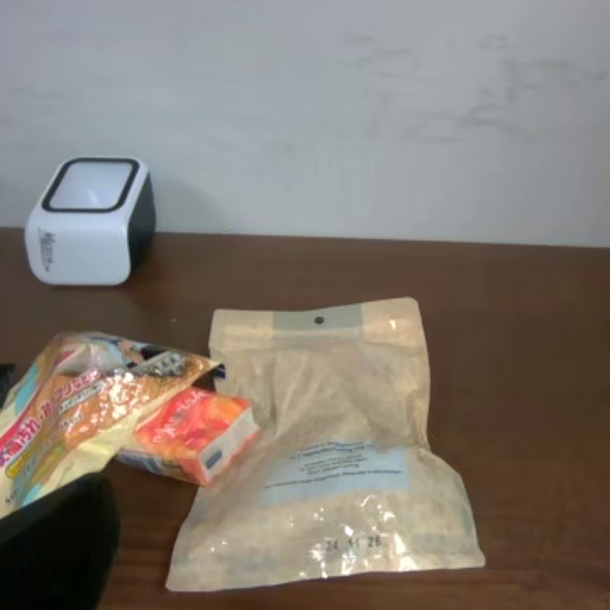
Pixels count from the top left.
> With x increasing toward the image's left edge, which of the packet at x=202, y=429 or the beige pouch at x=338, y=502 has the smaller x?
the beige pouch
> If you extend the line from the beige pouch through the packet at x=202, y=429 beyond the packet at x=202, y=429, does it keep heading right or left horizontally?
left
